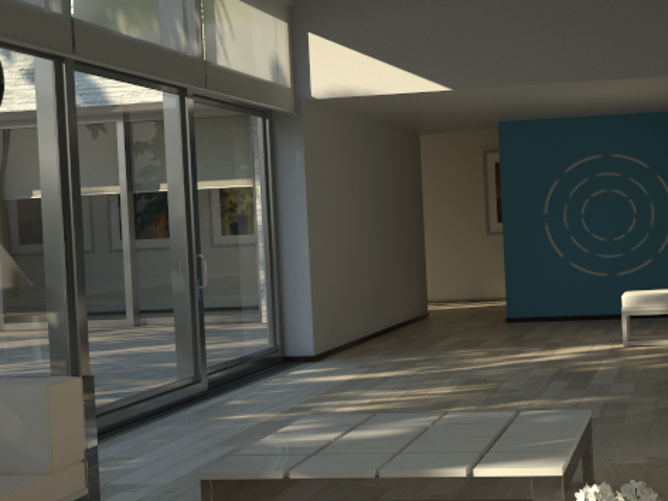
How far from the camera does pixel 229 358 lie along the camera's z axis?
9590 millimetres

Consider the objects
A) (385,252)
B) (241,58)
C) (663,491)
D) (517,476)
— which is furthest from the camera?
(385,252)

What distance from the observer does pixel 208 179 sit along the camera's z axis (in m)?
9.33

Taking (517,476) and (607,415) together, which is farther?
(607,415)

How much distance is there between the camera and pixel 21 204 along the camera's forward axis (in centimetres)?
644

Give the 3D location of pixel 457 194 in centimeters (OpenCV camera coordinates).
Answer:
(174, -79, 1758)

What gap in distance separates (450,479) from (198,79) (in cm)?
506

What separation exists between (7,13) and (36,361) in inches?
67.7

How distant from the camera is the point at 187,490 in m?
5.53

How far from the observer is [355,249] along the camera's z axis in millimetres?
12053

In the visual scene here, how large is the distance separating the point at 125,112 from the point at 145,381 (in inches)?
65.2

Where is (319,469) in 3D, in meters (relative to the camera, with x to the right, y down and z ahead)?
(-0.05, 0.73, 4.20)

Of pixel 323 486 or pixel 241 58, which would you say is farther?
pixel 241 58

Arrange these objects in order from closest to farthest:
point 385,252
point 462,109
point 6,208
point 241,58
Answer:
point 6,208 < point 241,58 < point 462,109 < point 385,252

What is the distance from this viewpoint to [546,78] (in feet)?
32.8

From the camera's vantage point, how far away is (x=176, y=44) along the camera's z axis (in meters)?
8.22

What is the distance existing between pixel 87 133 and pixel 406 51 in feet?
12.2

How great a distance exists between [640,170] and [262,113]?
4668 mm

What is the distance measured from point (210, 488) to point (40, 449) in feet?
1.88

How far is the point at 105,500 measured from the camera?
17.8 feet

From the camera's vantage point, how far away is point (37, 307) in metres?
6.54

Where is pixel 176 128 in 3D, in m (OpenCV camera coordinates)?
(-1.05, -0.82, 8.57)

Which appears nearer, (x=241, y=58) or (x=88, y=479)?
(x=88, y=479)
